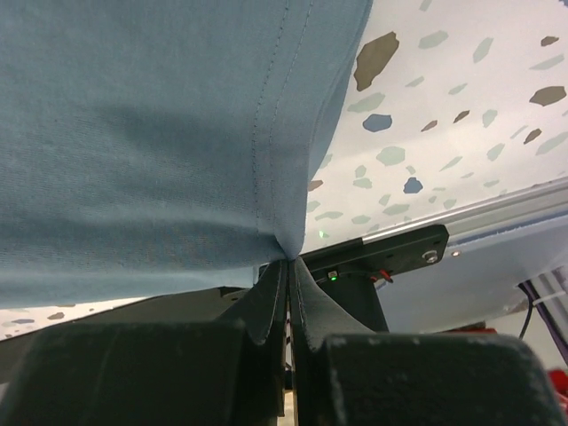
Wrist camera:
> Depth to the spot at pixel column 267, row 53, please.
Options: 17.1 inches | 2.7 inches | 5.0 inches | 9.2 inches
5.0 inches
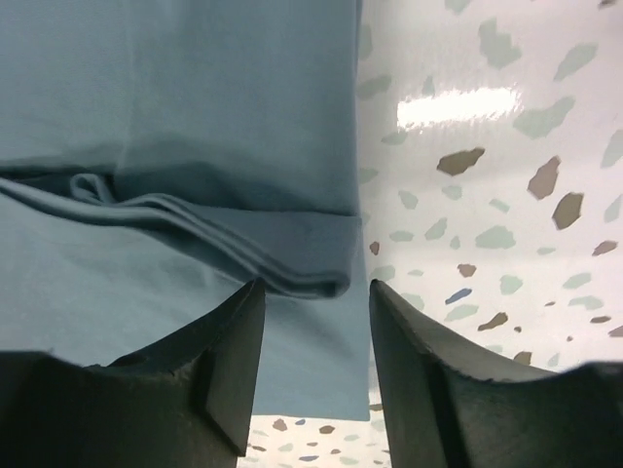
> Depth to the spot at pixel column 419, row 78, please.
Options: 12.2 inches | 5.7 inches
5.7 inches
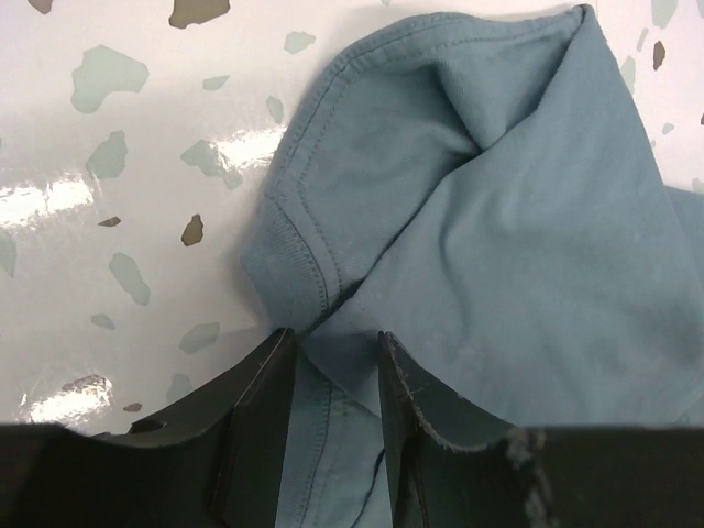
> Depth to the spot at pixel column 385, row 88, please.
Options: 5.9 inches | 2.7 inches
5.9 inches
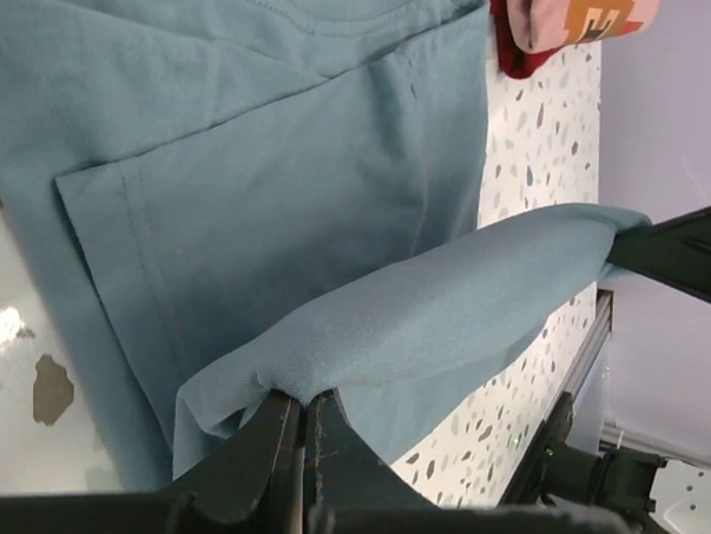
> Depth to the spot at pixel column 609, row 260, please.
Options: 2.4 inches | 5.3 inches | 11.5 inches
11.5 inches
